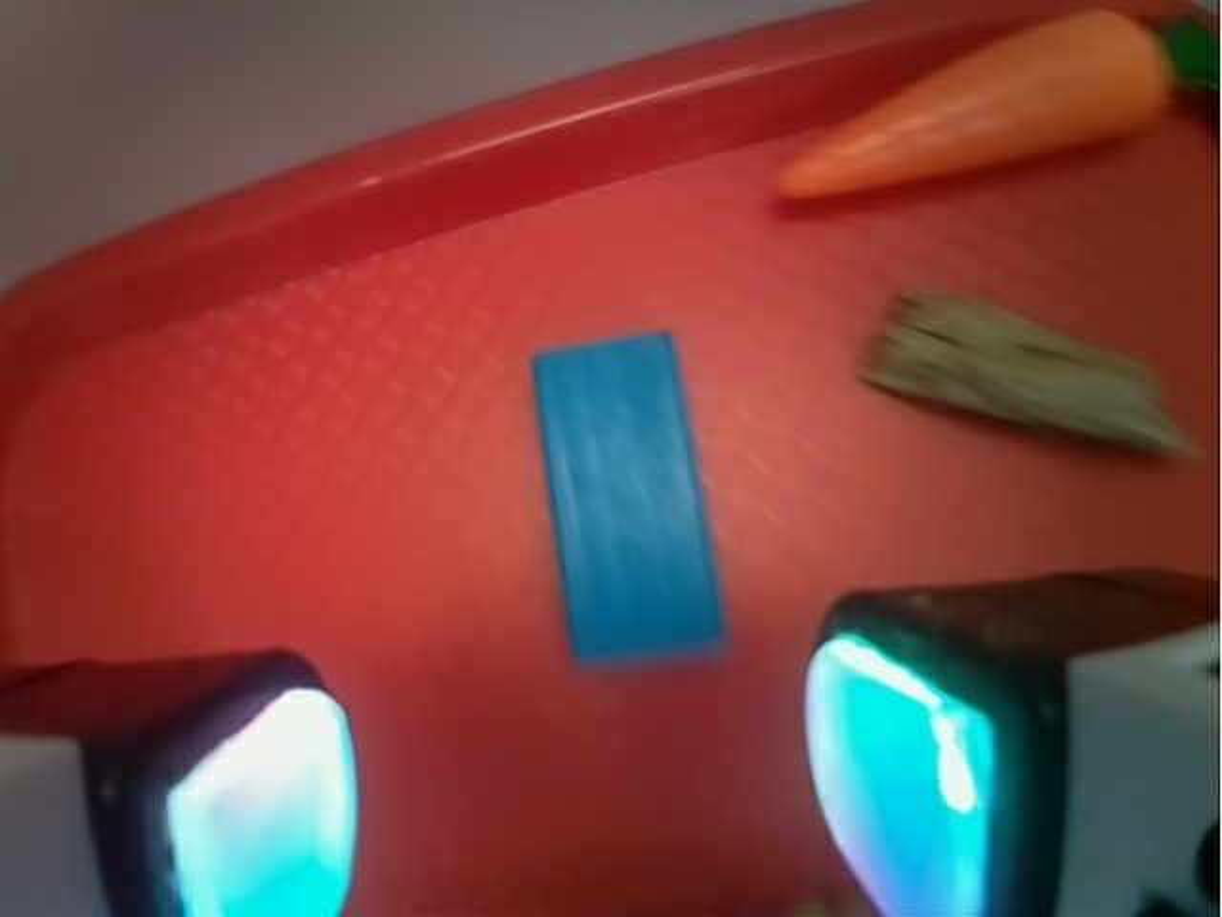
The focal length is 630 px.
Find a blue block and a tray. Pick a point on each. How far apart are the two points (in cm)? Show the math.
Blue block: at (642, 593), depth: about 11.6 cm
Tray: at (270, 428), depth: about 14.2 cm
Gap across the image: about 8.8 cm
Depth gap = 14.2 - 11.6 = 2.6 cm
Distance = sqrt(gap across the image^2 + depth gap^2) = sqrt(8.8^2 + 2.6^2) = 9.2 cm
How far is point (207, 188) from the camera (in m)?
0.14
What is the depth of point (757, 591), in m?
0.12
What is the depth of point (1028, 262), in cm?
12.6
